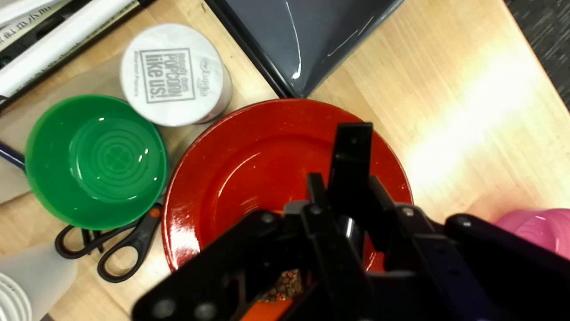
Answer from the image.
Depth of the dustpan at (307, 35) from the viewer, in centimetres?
About 33.3 cm.
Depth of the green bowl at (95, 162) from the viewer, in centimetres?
About 32.4 cm.
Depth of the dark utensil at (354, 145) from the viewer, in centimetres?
About 15.6 cm.
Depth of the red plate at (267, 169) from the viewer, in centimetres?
About 34.6 cm.
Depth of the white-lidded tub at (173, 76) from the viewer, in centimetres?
About 25.2 cm.
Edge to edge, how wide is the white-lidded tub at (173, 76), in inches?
About 3.1 in.
